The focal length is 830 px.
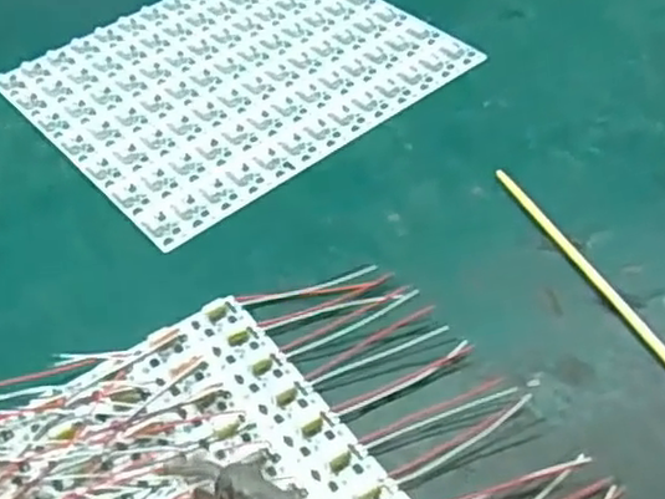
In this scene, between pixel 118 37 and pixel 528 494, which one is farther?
pixel 118 37

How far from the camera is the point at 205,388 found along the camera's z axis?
0.432 meters

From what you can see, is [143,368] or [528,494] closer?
[528,494]

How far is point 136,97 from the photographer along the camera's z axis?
23.96 inches

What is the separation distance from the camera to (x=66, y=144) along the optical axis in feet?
1.873

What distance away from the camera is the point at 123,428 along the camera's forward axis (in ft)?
1.356

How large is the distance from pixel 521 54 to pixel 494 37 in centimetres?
3.0

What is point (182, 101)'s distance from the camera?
60.4 centimetres

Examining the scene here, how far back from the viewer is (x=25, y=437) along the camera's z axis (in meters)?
0.406

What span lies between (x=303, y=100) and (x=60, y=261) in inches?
8.41

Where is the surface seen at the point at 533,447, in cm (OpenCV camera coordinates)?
(9.5, 9.5, 41.4)

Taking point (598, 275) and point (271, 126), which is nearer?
point (598, 275)

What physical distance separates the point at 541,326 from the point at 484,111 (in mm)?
188

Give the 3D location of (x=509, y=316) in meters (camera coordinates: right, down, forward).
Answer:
(0.095, 0.036, 0.467)

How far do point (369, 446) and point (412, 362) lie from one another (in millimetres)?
55

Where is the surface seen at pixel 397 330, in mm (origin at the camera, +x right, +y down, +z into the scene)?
(34, 44, 459)

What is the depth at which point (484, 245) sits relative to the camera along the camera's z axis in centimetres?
50.2

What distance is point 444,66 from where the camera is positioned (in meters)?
0.629

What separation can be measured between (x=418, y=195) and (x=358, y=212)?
0.131 ft

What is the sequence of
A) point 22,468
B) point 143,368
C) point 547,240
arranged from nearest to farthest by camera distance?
point 22,468, point 143,368, point 547,240

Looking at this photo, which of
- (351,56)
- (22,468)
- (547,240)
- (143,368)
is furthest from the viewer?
(351,56)

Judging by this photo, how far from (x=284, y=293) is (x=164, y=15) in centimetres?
32.6

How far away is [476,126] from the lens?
0.580 metres
